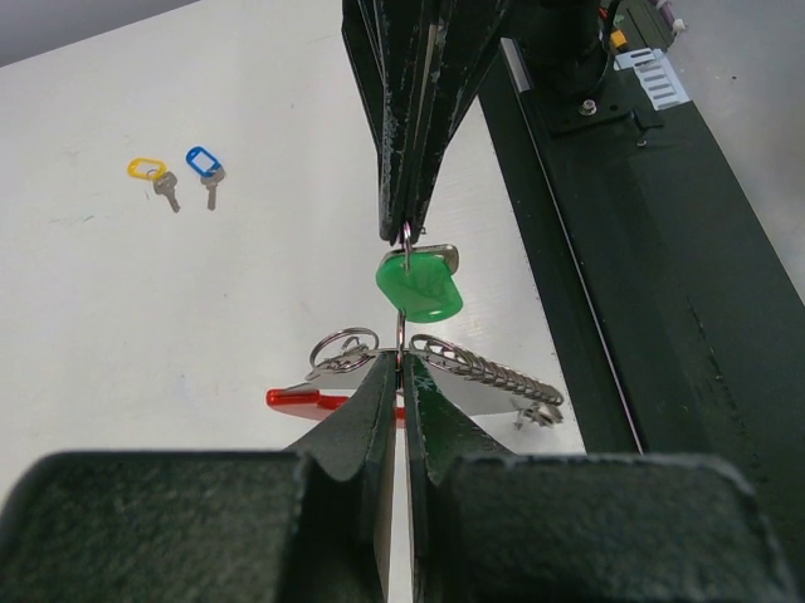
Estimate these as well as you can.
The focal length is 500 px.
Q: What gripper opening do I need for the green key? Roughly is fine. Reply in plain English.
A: My estimate is 22 mm.
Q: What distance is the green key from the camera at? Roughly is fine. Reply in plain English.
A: The green key sits about 151 mm away.
